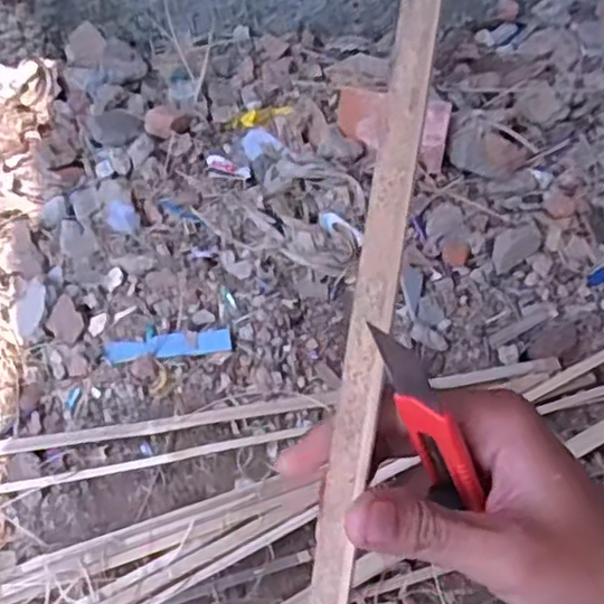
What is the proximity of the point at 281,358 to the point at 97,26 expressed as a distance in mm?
837

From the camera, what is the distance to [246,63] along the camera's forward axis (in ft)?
4.864

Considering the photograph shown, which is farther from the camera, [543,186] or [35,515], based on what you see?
[543,186]

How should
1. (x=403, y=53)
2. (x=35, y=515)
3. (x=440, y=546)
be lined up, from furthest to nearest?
(x=35, y=515), (x=403, y=53), (x=440, y=546)

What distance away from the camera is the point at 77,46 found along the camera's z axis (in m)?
1.511

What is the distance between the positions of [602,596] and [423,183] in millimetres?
1069

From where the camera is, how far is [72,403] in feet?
3.502

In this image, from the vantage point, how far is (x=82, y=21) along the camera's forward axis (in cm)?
149.3

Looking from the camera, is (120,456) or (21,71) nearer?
(120,456)

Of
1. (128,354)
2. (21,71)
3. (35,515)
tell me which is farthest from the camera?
(21,71)

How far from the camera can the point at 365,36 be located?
5.092 ft

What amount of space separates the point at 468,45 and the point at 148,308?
2.898ft

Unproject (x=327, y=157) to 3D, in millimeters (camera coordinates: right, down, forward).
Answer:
(43, -249, 1280)

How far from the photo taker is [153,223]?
3.991ft

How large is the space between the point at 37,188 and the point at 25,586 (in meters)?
0.699

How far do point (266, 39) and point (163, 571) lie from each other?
3.632 feet

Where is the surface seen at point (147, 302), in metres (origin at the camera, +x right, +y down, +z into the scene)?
(-0.249, 0.001, 1.171)

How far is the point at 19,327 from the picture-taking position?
1.119 meters

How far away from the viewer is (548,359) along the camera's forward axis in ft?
3.588

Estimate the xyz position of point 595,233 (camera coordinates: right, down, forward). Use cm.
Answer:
(49.0, -11.4, 123.8)

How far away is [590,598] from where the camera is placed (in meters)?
0.261

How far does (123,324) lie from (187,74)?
58.4cm

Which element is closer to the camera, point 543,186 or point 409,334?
point 409,334
